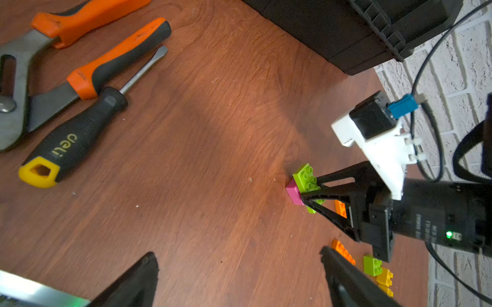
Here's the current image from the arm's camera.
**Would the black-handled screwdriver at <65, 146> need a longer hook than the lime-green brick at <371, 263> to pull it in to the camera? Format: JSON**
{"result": "no"}

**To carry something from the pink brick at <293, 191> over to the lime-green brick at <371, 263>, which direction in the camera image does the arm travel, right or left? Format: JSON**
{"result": "right"}

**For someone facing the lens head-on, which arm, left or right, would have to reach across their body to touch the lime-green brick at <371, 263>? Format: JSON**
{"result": "right"}

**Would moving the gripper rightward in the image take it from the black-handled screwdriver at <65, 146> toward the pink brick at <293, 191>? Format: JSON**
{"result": "yes"}

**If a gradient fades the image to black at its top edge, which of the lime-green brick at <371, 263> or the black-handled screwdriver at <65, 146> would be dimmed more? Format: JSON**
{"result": "the black-handled screwdriver"}

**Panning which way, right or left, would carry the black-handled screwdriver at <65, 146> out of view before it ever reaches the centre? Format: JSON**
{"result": "right"}

